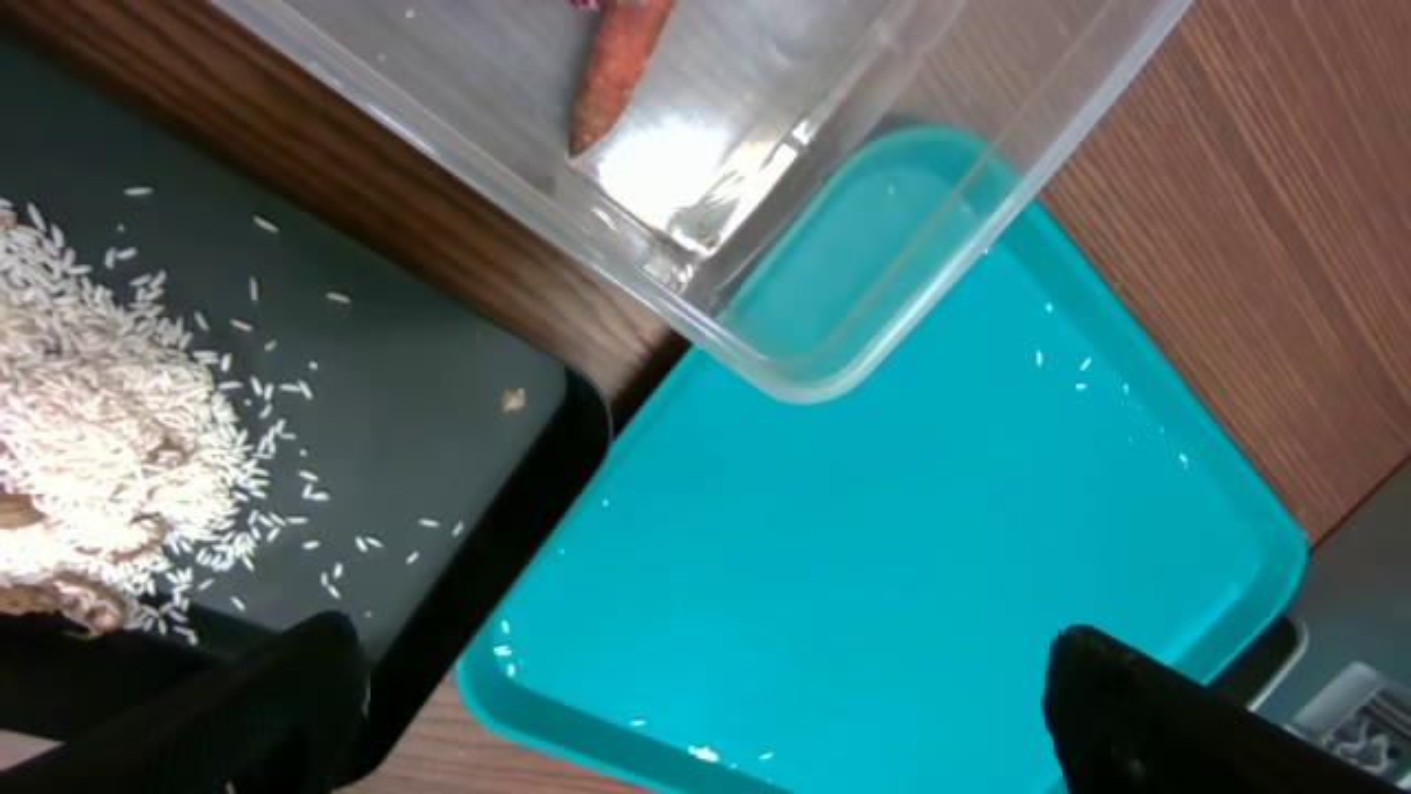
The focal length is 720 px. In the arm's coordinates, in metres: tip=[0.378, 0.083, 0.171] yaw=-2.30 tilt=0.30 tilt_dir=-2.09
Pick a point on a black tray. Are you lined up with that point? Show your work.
Black tray: at (424, 453)
Going straight down, the gripper lands at: (560, 309)
Offset right in the image ≈ -0.052 m
Offset up in the image ≈ -0.048 m
Image right, in the arm's axes = (cos(yaw), sin(yaw)) = (cos(-2.30), sin(-2.30)) = (-0.666, -0.746)
Image up, in the arm's axes = (-sin(yaw), cos(yaw)) = (0.746, -0.666)
Move = offset right × image right + offset up × image up = -0.052 × (-0.666, -0.746) + (-0.048) × (0.746, -0.666) = (-0.001, 0.071) m
Goal = tip + move = (0.378, 0.083) + (-0.001, 0.071) = (0.377, 0.154) m
Distance to move = √((-0.001)² + 0.071²) = 0.071 m
Lined up (within 0.02 m)? 0.071 ≥ 0.02, so no
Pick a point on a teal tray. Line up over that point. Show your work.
Teal tray: at (810, 576)
Going straight down, the gripper lands at: (560, 309)
Offset right in the image ≈ 0.104 m
Offset up in the image ≈ -0.135 m
Image right, in the arm's axes = (cos(yaw), sin(yaw)) = (cos(-2.30), sin(-2.30)) = (-0.666, -0.746)
Image up, in the arm's axes = (-sin(yaw), cos(yaw)) = (0.746, -0.666)
Move = offset right × image right + offset up × image up = 0.104 × (-0.666, -0.746) + (-0.135) × (0.746, -0.666) = (-0.170, 0.012) m
Goal = tip + move = (0.378, 0.083) + (-0.170, 0.012) = (0.208, 0.095) m
Distance to move = √((-0.170)² + 0.012²) = 0.170 m
Already lined up (within 0.02 m)? 0.170 ≥ 0.02, so no
